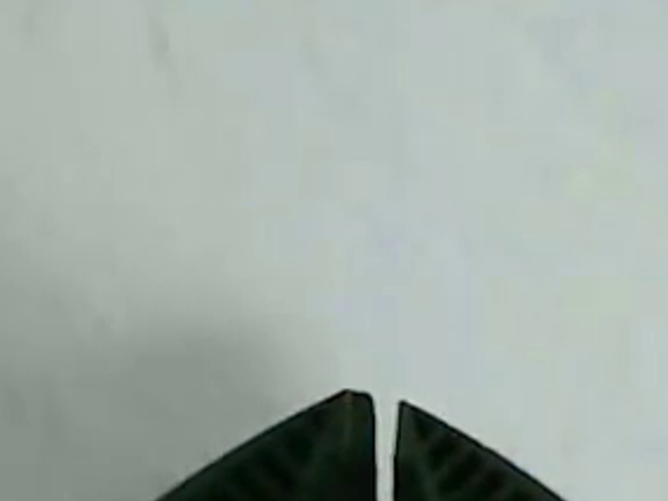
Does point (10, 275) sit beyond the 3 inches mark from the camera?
yes
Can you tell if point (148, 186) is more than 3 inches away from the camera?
yes
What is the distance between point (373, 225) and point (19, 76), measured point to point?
Around 2.2 inches, point to point.
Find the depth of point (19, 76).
The depth is 6.3 inches.
